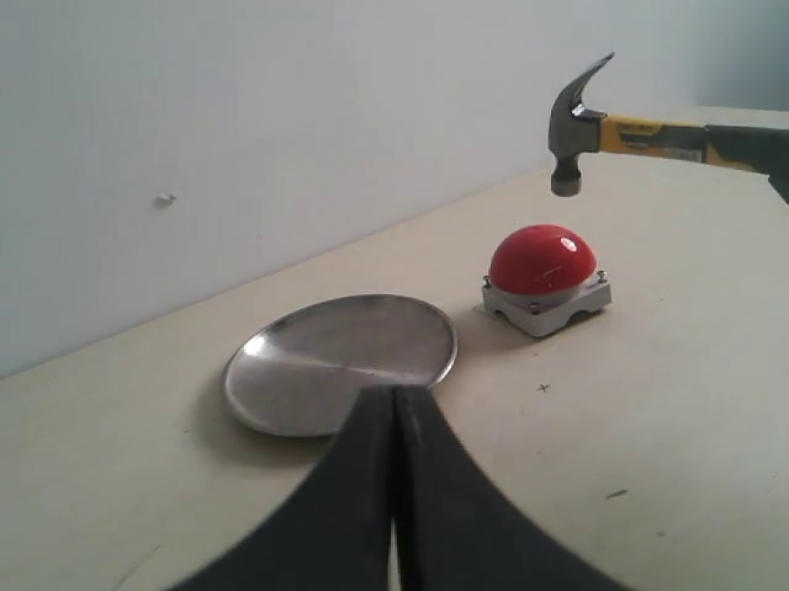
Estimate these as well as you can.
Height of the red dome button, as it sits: 7.5cm
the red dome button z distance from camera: 50.5cm
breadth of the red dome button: 8.6cm
